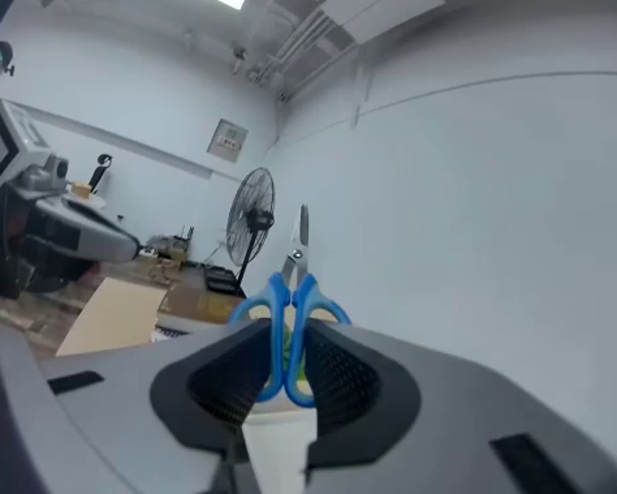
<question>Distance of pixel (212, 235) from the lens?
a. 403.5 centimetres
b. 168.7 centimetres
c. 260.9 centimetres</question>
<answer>c.</answer>
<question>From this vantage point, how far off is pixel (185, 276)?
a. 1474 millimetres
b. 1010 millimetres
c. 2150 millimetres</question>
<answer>c.</answer>
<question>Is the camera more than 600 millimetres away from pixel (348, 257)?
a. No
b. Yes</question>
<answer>b.</answer>
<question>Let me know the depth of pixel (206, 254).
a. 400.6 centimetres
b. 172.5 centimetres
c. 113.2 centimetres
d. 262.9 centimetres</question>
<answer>d.</answer>
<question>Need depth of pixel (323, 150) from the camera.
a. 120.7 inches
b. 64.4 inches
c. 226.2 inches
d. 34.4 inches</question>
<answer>b.</answer>
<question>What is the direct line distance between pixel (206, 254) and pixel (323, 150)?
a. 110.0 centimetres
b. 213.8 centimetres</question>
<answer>b.</answer>
